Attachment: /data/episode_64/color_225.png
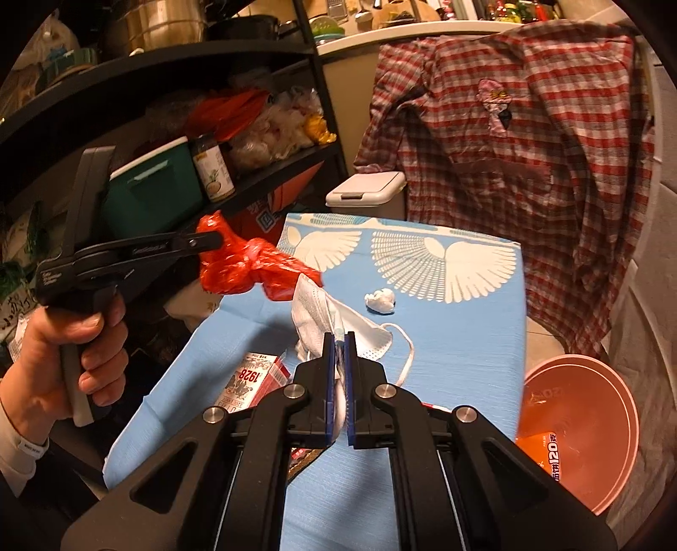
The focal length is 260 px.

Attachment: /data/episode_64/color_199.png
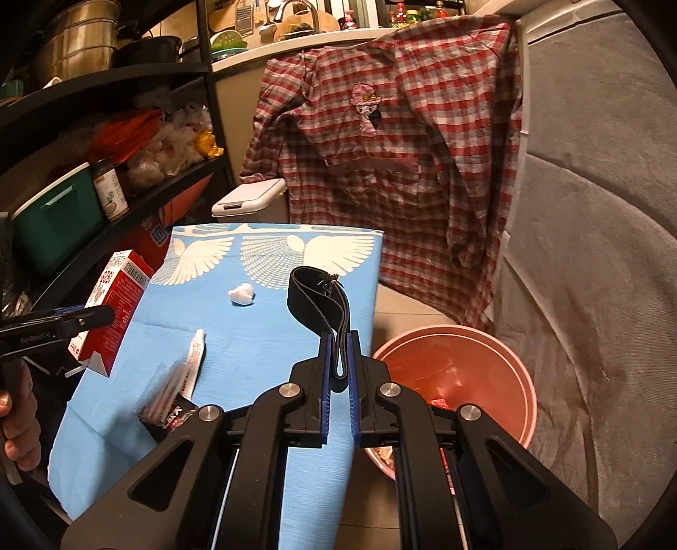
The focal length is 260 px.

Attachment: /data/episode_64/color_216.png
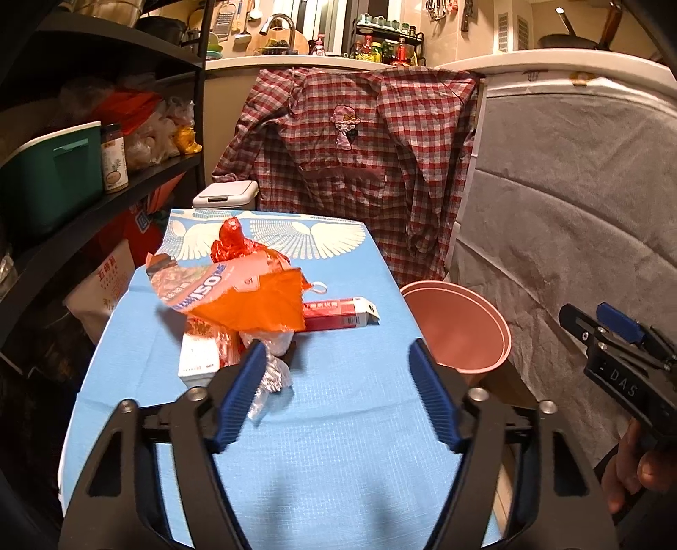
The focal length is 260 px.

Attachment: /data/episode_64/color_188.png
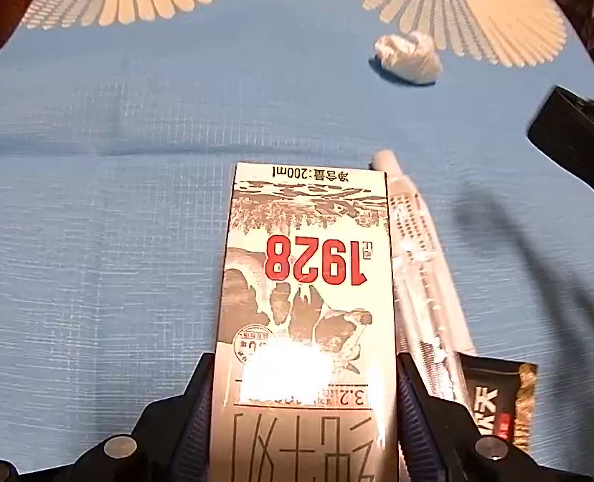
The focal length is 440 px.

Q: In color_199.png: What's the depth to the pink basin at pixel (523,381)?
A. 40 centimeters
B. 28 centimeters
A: B
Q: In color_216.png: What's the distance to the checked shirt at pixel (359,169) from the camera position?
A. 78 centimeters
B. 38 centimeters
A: A
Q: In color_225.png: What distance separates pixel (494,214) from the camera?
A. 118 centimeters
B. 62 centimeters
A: B
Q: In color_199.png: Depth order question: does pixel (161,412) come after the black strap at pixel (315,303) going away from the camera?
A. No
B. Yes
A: B
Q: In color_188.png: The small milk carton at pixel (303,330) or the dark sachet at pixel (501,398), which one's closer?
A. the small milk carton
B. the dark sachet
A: A
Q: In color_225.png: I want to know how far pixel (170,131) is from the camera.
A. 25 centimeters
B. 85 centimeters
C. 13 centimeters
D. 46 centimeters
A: D
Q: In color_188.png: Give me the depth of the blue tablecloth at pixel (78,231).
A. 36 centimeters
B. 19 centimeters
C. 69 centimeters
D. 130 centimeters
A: B
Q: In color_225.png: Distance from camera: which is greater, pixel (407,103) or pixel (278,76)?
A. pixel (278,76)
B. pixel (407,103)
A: A
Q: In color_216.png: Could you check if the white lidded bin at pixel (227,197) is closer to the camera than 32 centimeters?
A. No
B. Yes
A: A
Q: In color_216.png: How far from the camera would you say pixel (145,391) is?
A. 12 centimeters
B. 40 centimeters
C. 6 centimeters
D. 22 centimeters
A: D
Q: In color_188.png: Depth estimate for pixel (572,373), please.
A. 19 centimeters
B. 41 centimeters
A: A
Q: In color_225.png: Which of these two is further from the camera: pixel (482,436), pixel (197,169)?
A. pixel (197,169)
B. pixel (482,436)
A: A
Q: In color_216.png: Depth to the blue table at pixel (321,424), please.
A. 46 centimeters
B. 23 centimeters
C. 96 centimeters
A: B
